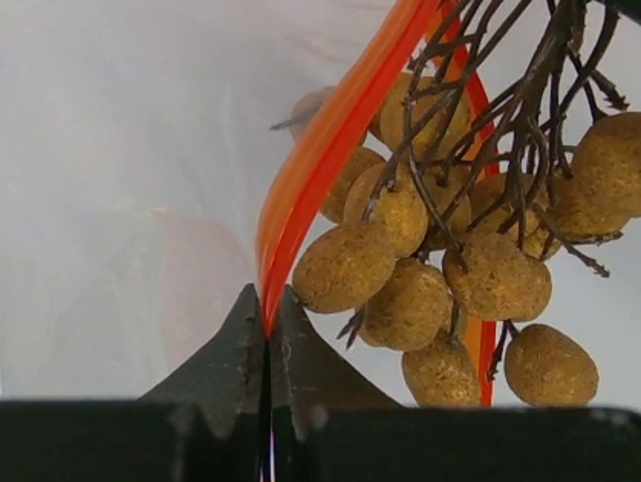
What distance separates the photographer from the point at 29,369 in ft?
0.955

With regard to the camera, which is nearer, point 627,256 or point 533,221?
point 533,221

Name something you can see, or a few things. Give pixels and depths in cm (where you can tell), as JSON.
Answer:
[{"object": "zipper", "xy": [338, 147]}, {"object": "zip-top bag", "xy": [86, 162], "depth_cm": 30.1}]

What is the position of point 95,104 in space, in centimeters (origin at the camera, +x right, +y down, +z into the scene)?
(-11.9, -7.3, 30.4)

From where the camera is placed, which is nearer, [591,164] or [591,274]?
[591,164]

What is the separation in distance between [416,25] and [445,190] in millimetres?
42

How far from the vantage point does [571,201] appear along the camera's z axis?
5.82 inches

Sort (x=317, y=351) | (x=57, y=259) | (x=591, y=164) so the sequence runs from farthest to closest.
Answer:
(x=57, y=259) > (x=591, y=164) > (x=317, y=351)

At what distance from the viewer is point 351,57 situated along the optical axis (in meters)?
0.318

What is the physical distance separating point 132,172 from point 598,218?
0.230 meters

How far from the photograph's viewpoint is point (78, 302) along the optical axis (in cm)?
29.6

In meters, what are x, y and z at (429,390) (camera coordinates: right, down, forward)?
(0.026, 0.036, 0.150)

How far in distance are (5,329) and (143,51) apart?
0.162 meters

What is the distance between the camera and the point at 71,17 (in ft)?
1.004

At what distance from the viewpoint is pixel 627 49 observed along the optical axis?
0.333 meters

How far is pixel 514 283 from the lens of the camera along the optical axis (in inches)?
5.68

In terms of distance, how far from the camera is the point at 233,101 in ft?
1.020

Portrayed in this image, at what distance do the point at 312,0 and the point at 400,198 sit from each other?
0.213 meters
